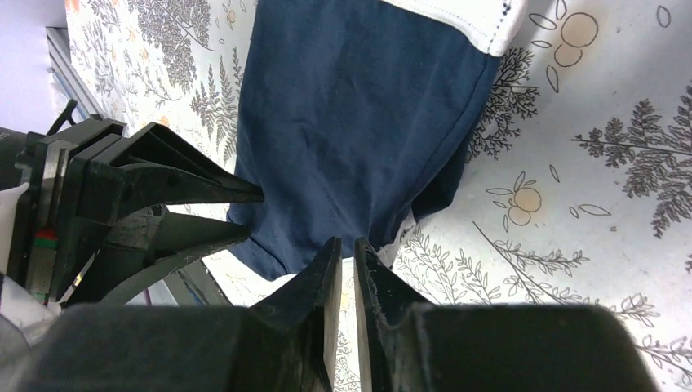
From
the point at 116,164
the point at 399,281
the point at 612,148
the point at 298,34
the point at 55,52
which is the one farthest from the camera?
the point at 55,52

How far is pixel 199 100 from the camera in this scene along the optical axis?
0.287 metres

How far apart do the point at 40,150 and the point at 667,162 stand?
0.685 feet

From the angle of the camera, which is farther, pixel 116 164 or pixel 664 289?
pixel 116 164

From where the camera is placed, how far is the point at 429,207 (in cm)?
16.2

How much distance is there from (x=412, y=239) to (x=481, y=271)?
0.037 metres

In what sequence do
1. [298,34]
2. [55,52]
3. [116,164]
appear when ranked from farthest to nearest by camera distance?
[55,52] → [298,34] → [116,164]

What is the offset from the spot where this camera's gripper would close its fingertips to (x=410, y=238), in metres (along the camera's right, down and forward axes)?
(0.032, 0.001, 0.031)

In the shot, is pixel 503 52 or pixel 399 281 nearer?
pixel 399 281

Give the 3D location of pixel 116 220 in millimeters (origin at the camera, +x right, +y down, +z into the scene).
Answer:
(-92, 8, 138)

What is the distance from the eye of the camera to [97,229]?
163 mm

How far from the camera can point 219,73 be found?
25.7 cm

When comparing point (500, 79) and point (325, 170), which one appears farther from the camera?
point (325, 170)

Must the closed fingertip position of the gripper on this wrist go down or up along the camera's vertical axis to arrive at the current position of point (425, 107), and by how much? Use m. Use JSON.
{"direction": "up", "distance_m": 0.057}

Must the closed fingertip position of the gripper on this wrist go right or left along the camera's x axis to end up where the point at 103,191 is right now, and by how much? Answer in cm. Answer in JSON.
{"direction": "left", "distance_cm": 9.1}

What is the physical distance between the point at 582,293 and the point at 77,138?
0.216 m

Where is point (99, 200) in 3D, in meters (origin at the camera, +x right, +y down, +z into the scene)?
(-0.094, 0.000, 0.132)

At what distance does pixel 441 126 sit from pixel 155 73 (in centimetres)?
30.2

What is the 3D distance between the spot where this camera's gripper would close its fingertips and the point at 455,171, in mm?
55

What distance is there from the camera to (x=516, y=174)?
0.451 feet

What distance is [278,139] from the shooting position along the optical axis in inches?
8.56

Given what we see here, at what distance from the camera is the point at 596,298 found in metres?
0.129

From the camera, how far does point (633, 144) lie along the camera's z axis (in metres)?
0.111

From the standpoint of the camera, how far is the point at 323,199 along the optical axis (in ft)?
0.674

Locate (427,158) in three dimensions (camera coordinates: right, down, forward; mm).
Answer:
(33, -18, 151)

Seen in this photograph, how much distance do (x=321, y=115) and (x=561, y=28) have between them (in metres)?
0.113

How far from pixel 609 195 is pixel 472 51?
0.069 meters
